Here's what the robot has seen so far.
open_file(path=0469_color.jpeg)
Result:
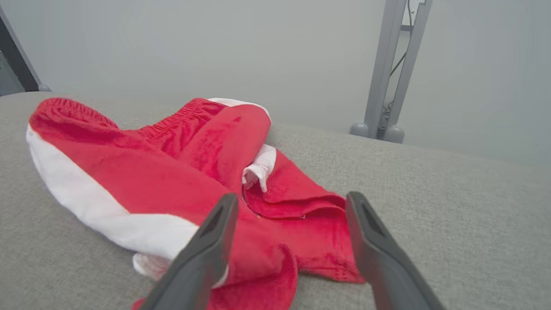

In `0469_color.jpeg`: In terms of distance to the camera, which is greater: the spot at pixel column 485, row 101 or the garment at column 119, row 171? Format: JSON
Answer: {"answer": "spot at pixel column 485, row 101"}
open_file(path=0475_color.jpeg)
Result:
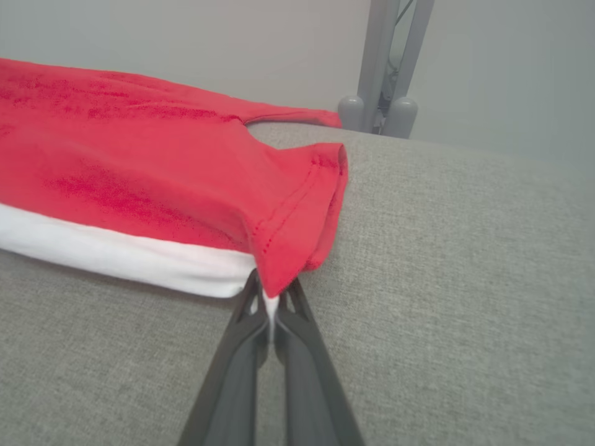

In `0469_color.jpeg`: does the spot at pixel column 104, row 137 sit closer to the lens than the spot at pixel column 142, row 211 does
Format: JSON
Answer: {"answer": false}
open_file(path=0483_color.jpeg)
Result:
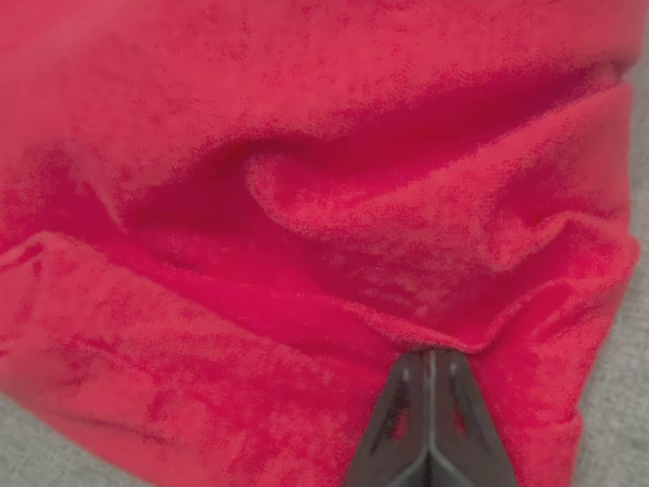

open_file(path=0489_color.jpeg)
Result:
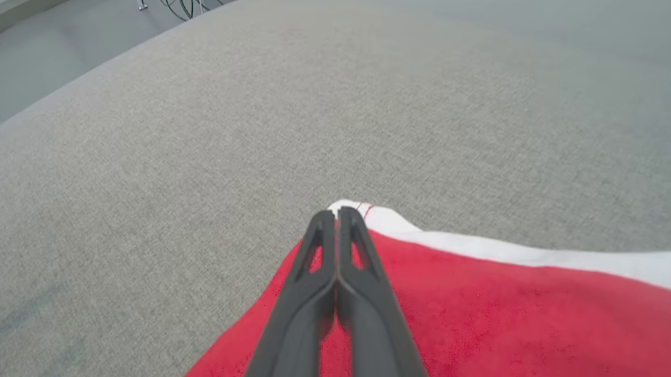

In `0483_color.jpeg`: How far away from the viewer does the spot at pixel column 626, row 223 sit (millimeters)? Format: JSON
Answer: {"answer_mm": 93}
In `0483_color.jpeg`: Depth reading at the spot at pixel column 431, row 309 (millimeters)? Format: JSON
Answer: {"answer_mm": 93}
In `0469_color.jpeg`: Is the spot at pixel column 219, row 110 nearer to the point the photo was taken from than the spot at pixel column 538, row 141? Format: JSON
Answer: {"answer": true}
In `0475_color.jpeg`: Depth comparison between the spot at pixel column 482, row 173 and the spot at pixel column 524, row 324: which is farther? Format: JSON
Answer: {"answer": "spot at pixel column 482, row 173"}
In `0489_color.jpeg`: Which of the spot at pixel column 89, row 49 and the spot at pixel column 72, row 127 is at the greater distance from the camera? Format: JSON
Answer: {"answer": "spot at pixel column 89, row 49"}
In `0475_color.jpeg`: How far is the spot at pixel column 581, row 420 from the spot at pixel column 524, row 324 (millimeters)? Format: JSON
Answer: {"answer_mm": 42}
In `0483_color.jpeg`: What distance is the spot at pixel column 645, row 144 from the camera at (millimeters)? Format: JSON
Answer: {"answer_mm": 103}
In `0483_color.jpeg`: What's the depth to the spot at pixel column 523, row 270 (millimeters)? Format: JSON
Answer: {"answer_mm": 87}
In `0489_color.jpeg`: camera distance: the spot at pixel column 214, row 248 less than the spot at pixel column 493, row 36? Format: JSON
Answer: {"answer": true}
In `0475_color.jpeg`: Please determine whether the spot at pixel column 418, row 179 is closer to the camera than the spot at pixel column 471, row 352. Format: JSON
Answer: {"answer": false}
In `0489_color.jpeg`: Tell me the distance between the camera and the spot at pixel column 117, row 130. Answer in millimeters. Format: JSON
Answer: {"answer_mm": 299}
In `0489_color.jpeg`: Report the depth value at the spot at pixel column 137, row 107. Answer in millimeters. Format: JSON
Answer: {"answer_mm": 316}
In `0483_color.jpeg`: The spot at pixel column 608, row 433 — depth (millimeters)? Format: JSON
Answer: {"answer_mm": 81}
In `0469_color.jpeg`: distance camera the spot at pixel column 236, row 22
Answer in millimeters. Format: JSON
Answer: {"answer_mm": 555}
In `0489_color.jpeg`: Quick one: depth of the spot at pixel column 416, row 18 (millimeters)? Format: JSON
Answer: {"answer_mm": 361}
